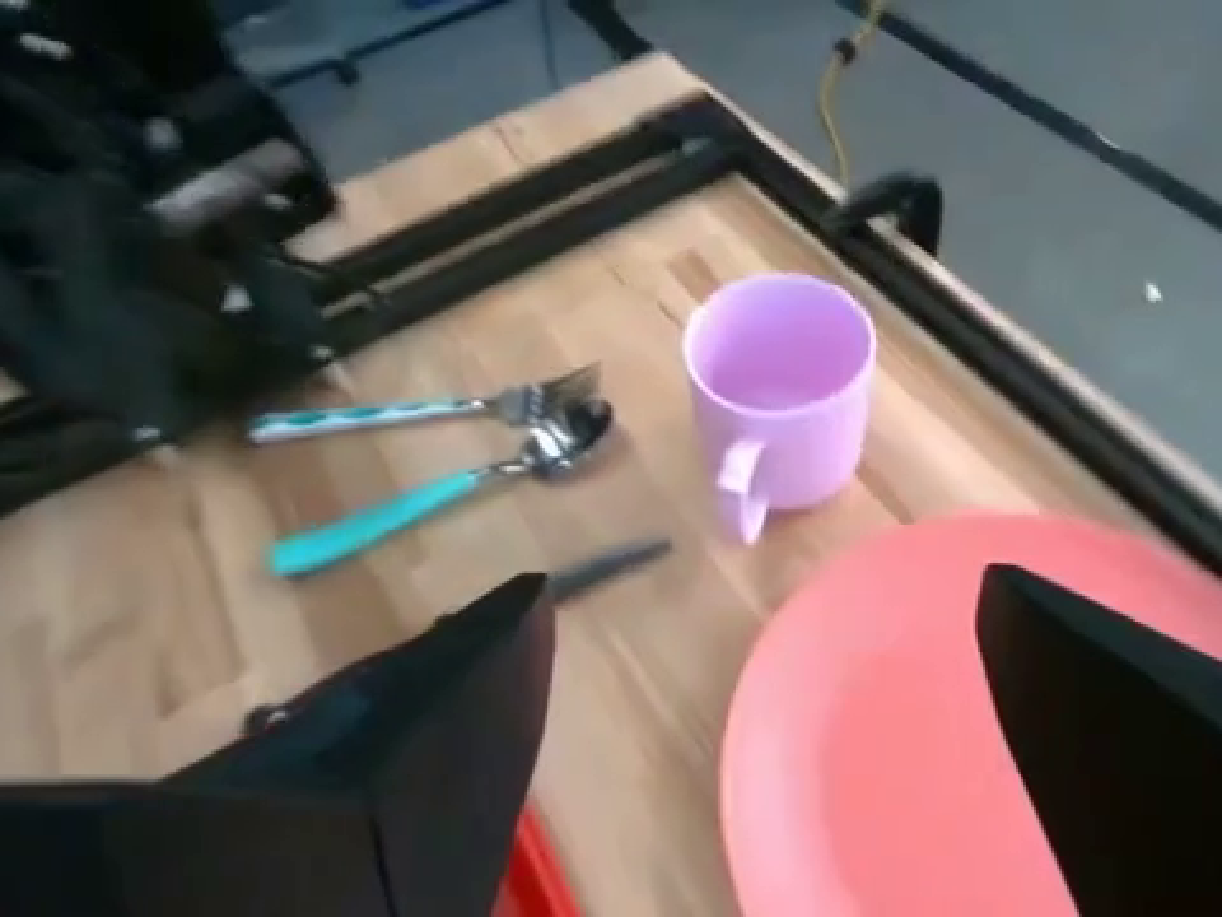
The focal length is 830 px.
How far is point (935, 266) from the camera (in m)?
0.49
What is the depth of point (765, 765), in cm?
34.5
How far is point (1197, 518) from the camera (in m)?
0.38
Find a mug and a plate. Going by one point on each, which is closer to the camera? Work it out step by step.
Mug: at (782, 332), depth ≈ 41.0 cm
Plate: at (879, 813), depth ≈ 33.0 cm
Depths: 33.0 < 41.0
Answer: plate
